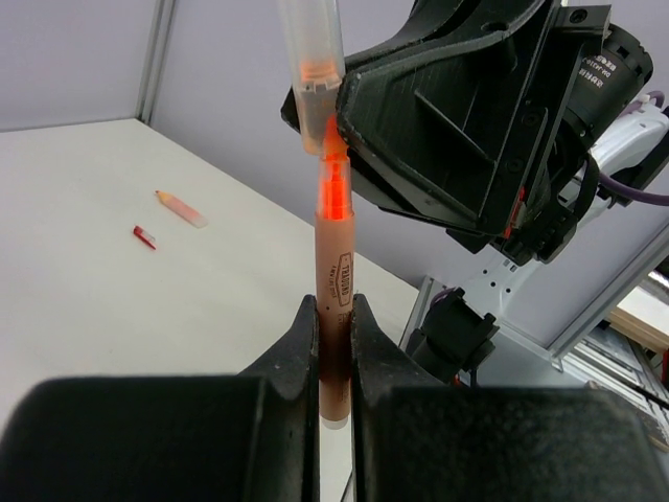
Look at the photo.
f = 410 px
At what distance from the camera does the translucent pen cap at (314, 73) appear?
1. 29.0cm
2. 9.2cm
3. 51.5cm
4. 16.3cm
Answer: 2
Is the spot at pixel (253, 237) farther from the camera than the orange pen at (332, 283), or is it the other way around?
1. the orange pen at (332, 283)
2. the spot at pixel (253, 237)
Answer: 2
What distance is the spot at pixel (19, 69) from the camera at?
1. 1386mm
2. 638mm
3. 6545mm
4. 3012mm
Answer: 2
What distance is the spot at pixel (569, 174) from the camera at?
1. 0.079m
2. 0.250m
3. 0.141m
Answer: 2
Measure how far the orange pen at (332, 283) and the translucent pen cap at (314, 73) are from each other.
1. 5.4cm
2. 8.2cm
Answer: 1
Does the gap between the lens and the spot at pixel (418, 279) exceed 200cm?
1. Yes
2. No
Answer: 2
